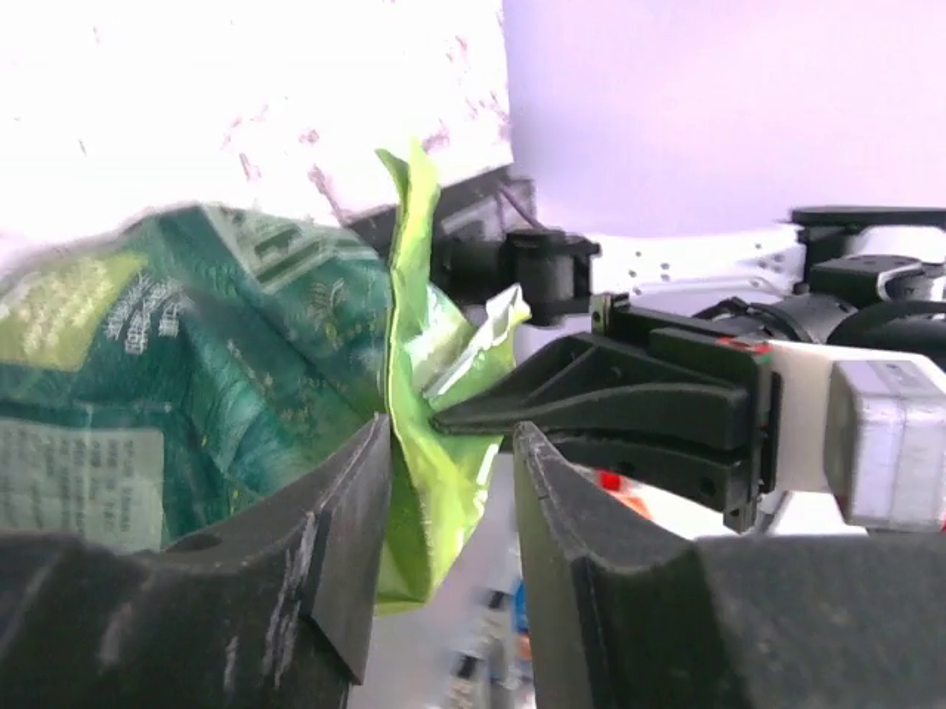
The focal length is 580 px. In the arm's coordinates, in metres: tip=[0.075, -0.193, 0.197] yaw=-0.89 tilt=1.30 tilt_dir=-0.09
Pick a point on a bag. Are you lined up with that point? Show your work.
Bag: pixel (222, 370)
Going straight down, the gripper lands at: (142, 405)
Error right in the image ~ 0.016 m
Error up in the image ~ 0.010 m
Image right, in the arm's axes = (cos(yaw), sin(yaw)) = (cos(-0.89), sin(-0.89)) = (0.629, -0.777)
Image up, in the arm's axes = (-sin(yaw), cos(yaw)) = (0.777, 0.629)
Move = error right * image right + error up * image up = 0.016 * (0.629, -0.777) + 0.010 * (0.777, 0.629) = (0.018, -0.006) m
Goal = tip + move = (0.075, -0.193) + (0.018, -0.006) = (0.093, -0.199) m
Length of the move = sqrt(0.018**2 + (-0.006)**2) = 0.019 m
Lined up (within 0.02 m)? 0.019 < 0.02, so yes
